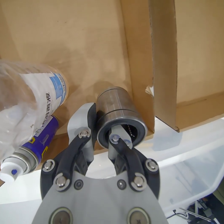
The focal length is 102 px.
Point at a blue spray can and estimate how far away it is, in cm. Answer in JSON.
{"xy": [39, 140], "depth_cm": 12.5}
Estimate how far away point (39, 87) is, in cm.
7.6
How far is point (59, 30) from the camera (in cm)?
14.2
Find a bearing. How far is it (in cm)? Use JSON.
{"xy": [119, 106], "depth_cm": 11.5}
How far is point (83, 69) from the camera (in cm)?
16.7
